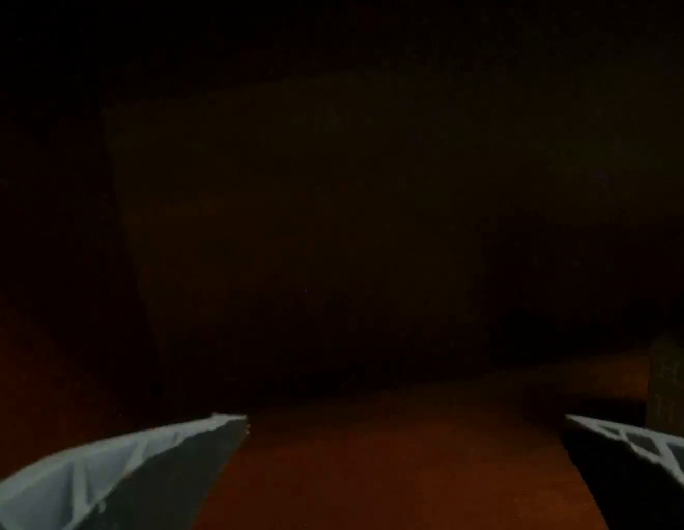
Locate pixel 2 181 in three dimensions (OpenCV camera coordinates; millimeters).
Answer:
(-176, -44, 257)

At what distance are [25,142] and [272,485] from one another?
24.2 cm

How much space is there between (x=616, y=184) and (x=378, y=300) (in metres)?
0.223

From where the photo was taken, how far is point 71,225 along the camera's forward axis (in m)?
0.323

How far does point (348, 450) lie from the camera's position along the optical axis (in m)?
0.317

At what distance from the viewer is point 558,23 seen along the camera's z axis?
366 mm

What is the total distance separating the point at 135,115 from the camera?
38.0cm

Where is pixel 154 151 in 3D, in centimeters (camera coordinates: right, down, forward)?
(-14.2, -8.6, 38.6)

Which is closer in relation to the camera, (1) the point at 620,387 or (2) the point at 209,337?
(1) the point at 620,387

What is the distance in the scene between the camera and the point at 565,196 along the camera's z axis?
0.397 metres

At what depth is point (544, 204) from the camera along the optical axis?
398 mm

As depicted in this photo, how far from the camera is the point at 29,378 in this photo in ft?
0.846

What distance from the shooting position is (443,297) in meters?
0.416

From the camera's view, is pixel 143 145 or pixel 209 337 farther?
pixel 209 337

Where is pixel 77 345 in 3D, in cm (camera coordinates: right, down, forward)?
(-16.3, 4.9, 31.1)

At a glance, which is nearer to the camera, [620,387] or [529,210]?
[620,387]

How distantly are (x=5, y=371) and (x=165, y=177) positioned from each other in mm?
194

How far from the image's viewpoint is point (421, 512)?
24.9 centimetres

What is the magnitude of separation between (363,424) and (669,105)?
0.358 metres

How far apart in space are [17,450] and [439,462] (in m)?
0.225
